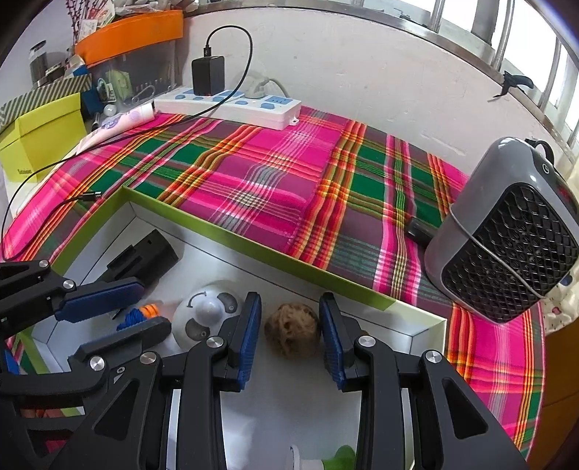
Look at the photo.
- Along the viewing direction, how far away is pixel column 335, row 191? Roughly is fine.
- 205 mm
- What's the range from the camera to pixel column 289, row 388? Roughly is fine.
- 102 mm
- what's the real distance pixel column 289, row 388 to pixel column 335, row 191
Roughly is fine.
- 166 mm
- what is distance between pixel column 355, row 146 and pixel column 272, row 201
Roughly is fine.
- 162 mm
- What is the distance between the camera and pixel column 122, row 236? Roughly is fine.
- 146 mm
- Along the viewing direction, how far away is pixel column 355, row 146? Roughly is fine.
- 275 mm
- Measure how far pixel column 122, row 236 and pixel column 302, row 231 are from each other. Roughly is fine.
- 147 mm
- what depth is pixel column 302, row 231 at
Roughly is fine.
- 171 mm
